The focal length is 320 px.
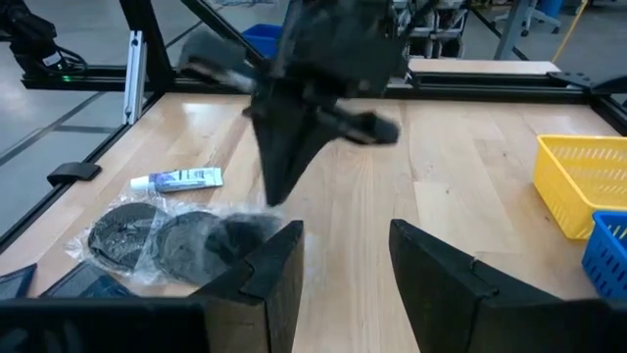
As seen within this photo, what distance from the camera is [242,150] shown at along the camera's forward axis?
43.6cm

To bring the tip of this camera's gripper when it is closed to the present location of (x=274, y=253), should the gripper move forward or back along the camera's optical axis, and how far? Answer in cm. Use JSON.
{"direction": "back", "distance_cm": 3.2}

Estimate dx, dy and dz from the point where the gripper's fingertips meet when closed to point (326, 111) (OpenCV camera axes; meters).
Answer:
(-0.002, -0.069, 0.128)

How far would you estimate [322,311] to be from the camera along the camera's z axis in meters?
0.263

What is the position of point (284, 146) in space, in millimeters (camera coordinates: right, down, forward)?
(-22, -24, 233)

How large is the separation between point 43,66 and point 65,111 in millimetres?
2122

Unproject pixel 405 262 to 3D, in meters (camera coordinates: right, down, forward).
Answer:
(0.026, 0.024, 0.090)

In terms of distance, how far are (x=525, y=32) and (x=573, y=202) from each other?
12.283ft

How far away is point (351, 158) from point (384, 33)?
0.750 ft

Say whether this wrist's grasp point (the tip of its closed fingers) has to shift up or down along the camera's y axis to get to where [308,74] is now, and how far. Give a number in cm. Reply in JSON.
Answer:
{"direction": "up", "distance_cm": 9.0}

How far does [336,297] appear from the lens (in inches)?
10.71

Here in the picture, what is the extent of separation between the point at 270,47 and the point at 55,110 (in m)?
1.649

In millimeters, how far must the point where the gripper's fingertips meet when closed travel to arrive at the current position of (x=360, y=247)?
209

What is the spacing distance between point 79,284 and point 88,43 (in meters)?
3.321

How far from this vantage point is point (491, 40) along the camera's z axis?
9.817 feet

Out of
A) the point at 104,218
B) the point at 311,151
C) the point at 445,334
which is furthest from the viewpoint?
the point at 104,218

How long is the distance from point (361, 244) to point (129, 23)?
0.500 m

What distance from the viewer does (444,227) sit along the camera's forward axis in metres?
0.326

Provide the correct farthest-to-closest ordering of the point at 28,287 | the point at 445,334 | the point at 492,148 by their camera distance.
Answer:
the point at 492,148
the point at 28,287
the point at 445,334

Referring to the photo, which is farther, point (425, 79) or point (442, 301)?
point (425, 79)

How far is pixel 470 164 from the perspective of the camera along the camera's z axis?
400 mm

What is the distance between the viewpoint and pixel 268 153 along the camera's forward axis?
23.8 centimetres

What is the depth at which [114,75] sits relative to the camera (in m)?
0.607

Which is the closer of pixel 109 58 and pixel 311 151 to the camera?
pixel 311 151

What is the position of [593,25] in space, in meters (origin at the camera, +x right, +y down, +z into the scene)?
(2.978, -1.644, 3.359)

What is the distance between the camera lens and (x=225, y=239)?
0.970 feet
